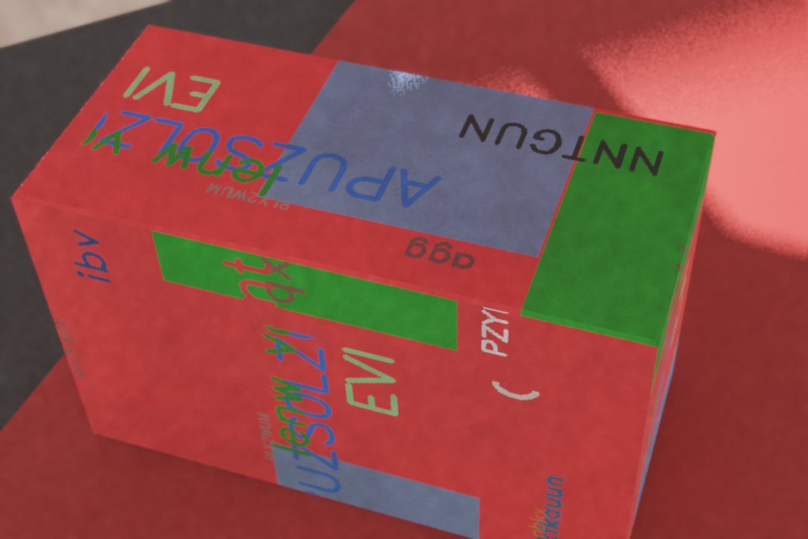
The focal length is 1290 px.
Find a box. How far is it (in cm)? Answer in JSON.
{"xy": [372, 281], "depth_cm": 23.3}
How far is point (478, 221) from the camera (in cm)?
24.2
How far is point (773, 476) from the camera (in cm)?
29.4
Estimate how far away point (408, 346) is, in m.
0.24
